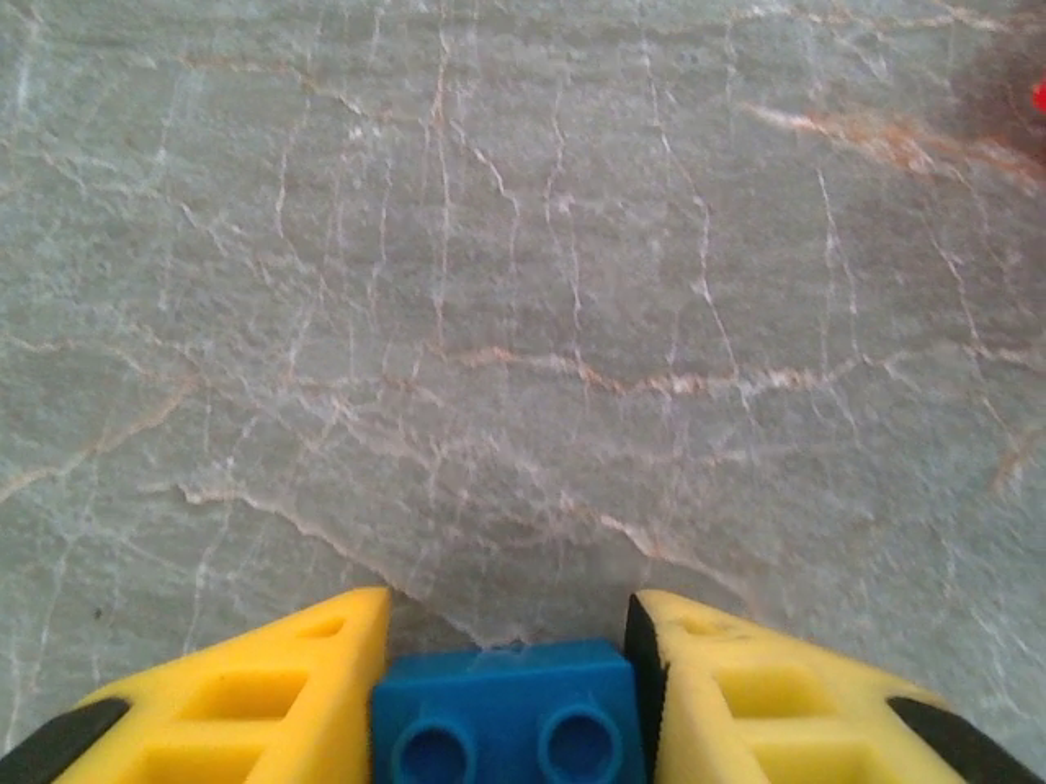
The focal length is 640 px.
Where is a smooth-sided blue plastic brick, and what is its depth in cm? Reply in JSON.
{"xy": [535, 714], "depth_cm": 7.1}
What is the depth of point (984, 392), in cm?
10.4
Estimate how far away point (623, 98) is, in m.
0.12
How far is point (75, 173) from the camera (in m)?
0.11
